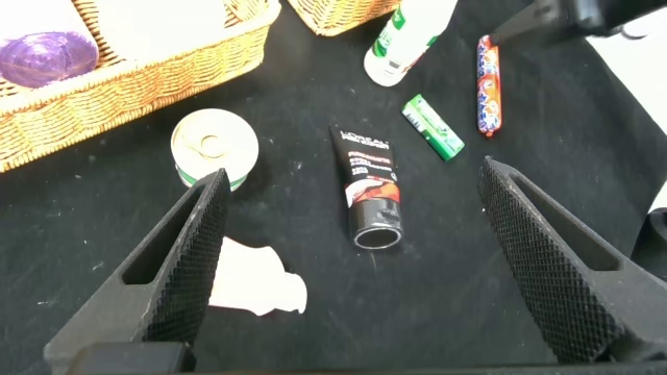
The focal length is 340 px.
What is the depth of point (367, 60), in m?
0.395
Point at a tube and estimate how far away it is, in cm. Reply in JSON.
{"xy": [365, 154], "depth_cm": 32.8}
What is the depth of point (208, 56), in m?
0.283
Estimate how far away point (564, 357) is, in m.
0.080
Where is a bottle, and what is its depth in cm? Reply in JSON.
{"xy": [418, 24], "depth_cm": 32.7}
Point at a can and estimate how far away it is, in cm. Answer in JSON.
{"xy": [214, 139], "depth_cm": 26.8}
